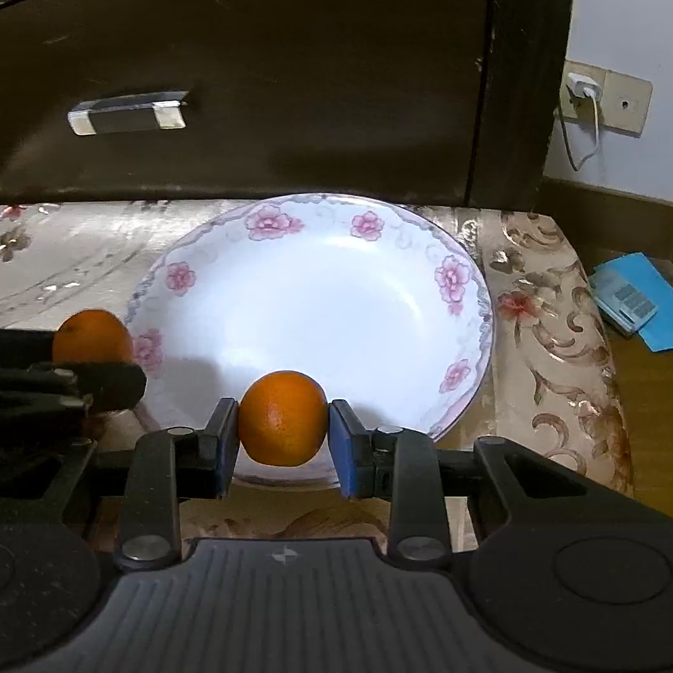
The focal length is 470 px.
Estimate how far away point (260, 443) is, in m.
0.132
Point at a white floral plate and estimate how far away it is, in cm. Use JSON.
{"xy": [350, 291], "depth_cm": 25.9}
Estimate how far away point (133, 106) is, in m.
0.277
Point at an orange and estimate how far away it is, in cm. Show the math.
Location: (283, 411)
Endpoints: (283, 370), (283, 465)
Span in pixels = 465 - 370 = 95 px
True span ≈ 2.9 cm
Distance = focal length × true span / span in pixels = 470 × 2.9 / 95 = 14.3 cm
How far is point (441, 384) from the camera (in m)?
0.199
